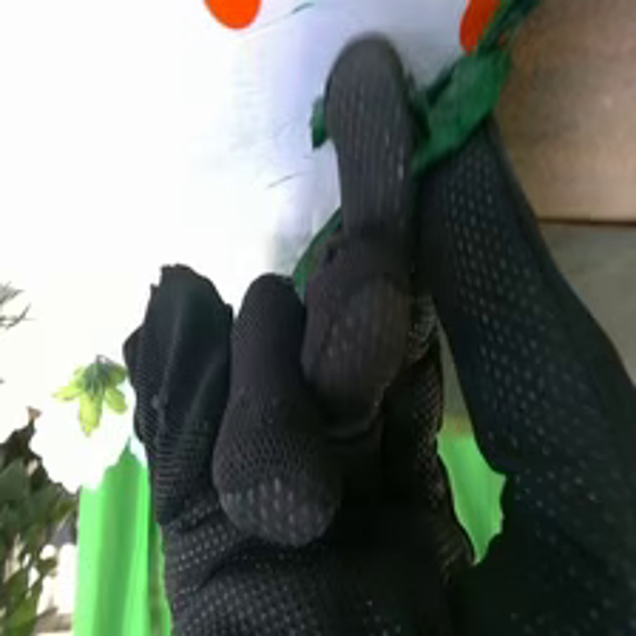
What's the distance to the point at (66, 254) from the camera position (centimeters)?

14.1 centimeters, roughly.

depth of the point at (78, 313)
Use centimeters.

Roughly 17.4 centimeters from the viewpoint.

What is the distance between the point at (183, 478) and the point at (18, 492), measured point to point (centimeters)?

308.4 centimeters

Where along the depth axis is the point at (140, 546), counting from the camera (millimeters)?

Estimated at 1267 millimeters.

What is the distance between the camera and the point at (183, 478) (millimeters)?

Somewhere near 79 millimeters.

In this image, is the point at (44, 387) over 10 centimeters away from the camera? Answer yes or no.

yes

